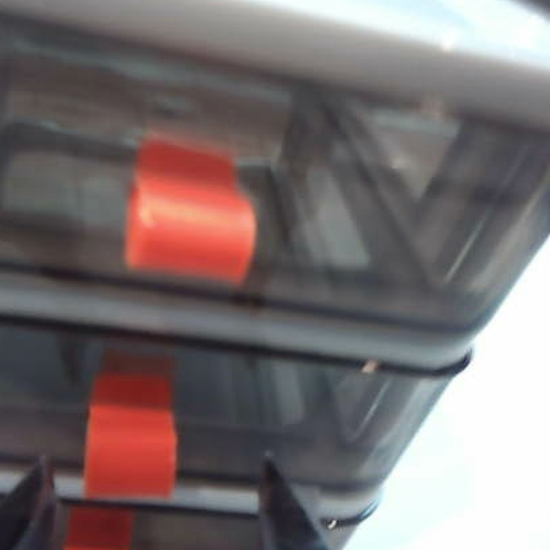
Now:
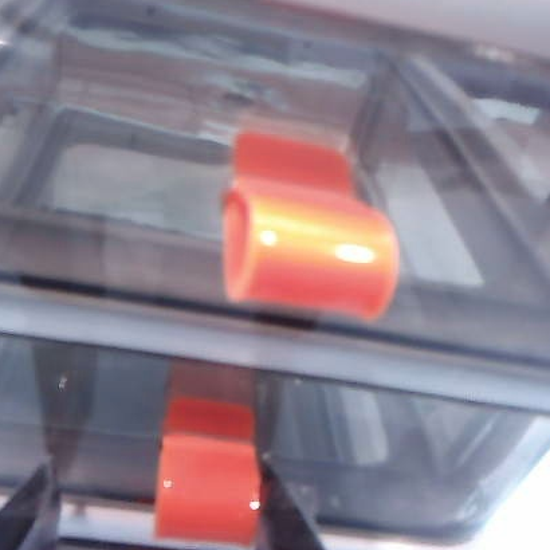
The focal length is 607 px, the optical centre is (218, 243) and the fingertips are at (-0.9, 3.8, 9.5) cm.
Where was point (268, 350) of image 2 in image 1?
[173, 318]
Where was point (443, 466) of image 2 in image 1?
[348, 426]
